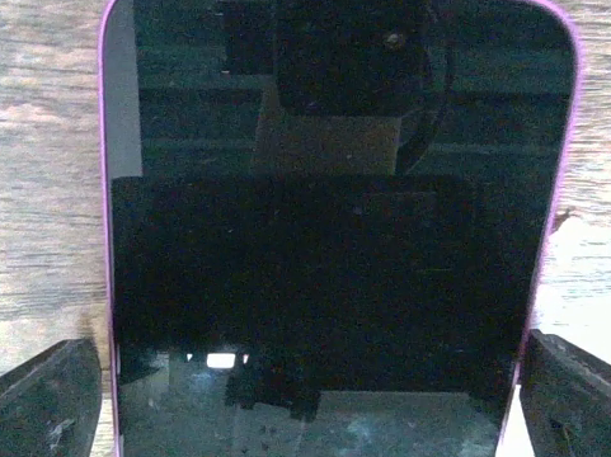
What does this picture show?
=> It shows a close-up of a glossy black, phone-like device with a purple-pink edge on a wood-grained surface, between two dark gripper fingers.
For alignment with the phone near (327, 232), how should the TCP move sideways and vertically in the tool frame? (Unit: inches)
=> It needs 0.1 inches to the right and 1.2 inches up.
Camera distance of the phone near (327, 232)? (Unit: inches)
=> The camera is 3.2 inches from the phone near (327, 232).
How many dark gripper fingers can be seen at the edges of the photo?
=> Two dark gripper fingers can be seen, one on each side.
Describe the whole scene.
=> A glossy black device with rounded corners and a thin purple-pink rim lies on a weathered, wood-grained surface. Its shiny face reflects dark shapes and a small bright patch of light. A dark gripper finger is visible at each lower side of the picture.
